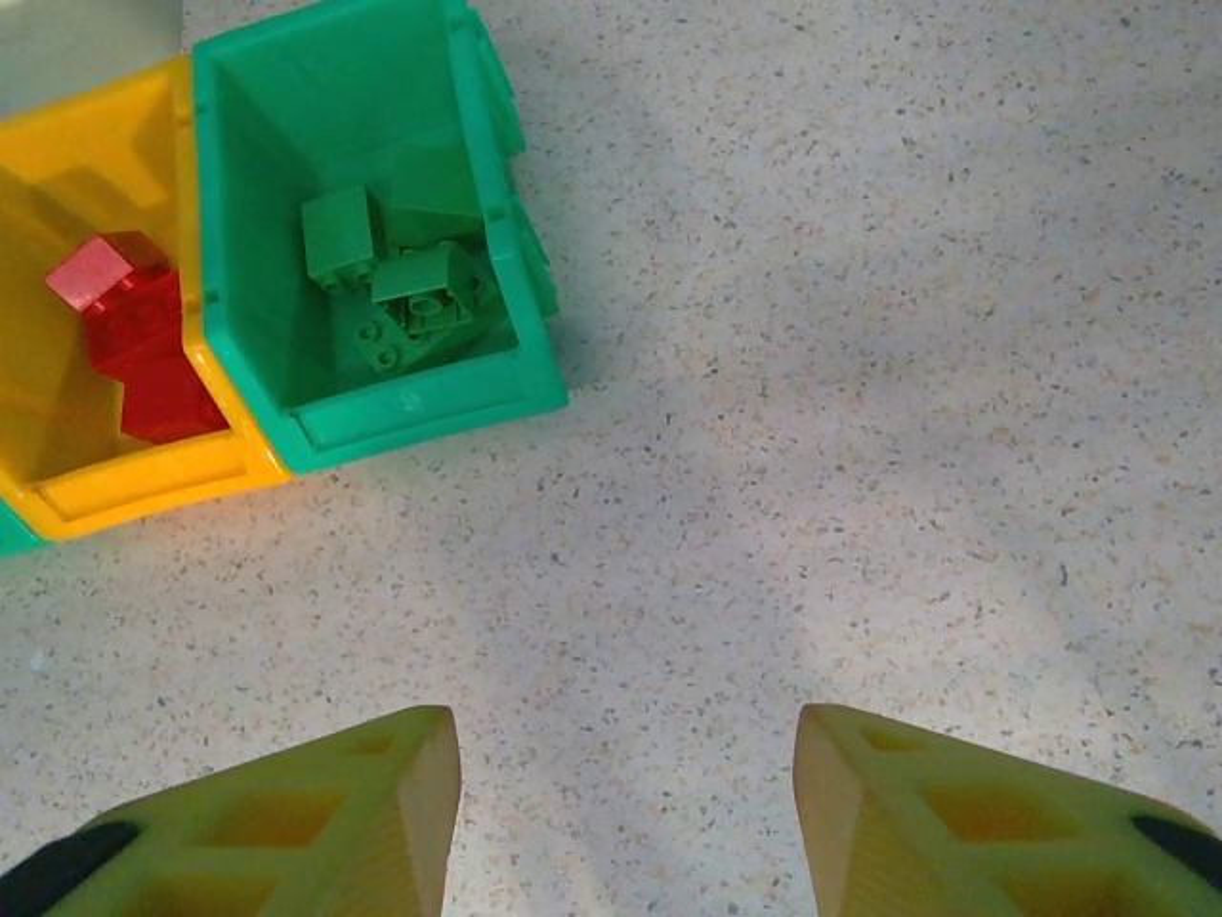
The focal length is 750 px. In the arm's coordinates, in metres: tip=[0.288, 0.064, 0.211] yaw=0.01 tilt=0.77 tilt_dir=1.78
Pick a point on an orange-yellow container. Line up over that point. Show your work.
Orange-yellow container: at (100, 161)
Going straight down, the gripper lands at: (726, 710)
Offset right in the picture ≈ -0.271 m
Offset up in the picture ≈ 0.244 m
Picture right, in the arm's axes = (cos(yaw), sin(yaw)) = (cos(0.01), sin(0.01)) = (1.000, 0.010)
Picture up, in the arm's axes = (-sin(yaw), cos(yaw)) = (-0.010, 1.000)
Move = offset right * picture right + offset up * picture up = -0.271 * (1.000, 0.010) + 0.244 * (-0.010, 1.000) = (-0.273, 0.241) m
New position = tip + move = (0.288, 0.064) + (-0.273, 0.241) = (0.015, 0.305) m
Length of the move = sqrt((-0.273)^2 + 0.241^2) = 0.364 m
Lined up to begin with (within 0.02 m)? 0.364 >= 0.02, so no
